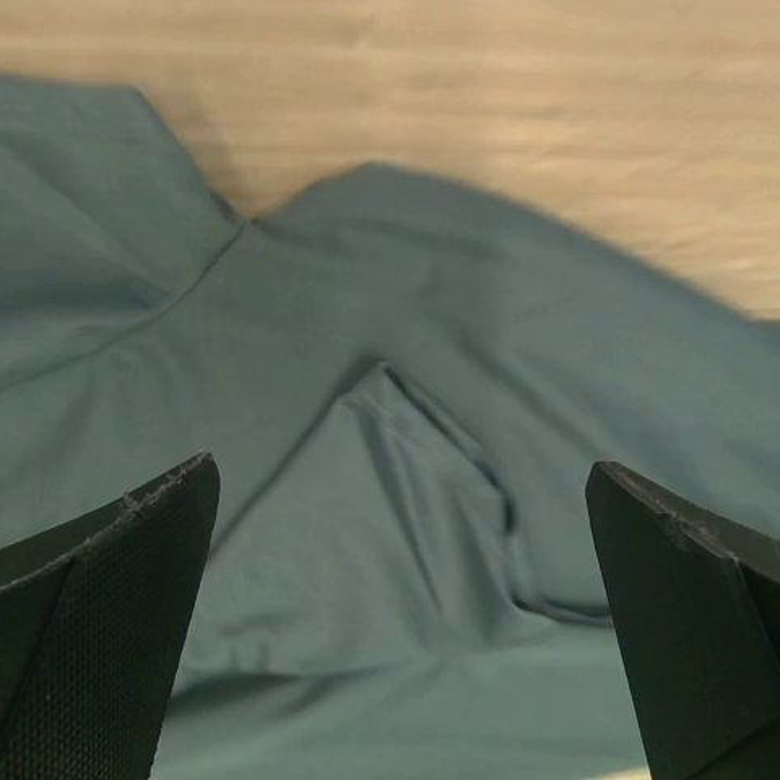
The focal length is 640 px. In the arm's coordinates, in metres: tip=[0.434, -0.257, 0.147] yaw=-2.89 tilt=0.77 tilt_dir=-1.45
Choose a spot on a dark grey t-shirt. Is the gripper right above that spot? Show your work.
Dark grey t-shirt: pixel (405, 358)
Spot straight below the gripper: (371, 399)
Error right in the image ~ 0.015 m
Error up in the image ~ 0.018 m
Image right, in the arm's axes = (cos(yaw), sin(yaw)) = (cos(-2.89), sin(-2.89)) = (-0.969, -0.249)
Image up, in the arm's axes = (-sin(yaw), cos(yaw)) = (0.249, -0.969)
Move = error right * image right + error up * image up = 0.015 * (-0.969, -0.249) + 0.018 * (0.249, -0.969) = (-0.010, -0.021) m
Goal = tip + move = (0.434, -0.257) + (-0.010, -0.021) = (0.424, -0.278) m
Distance to move = sqrt((-0.010)**2 + (-0.021)**2) = 0.023 m
Lined up (within 0.02 m)? 0.023 >= 0.02, so no
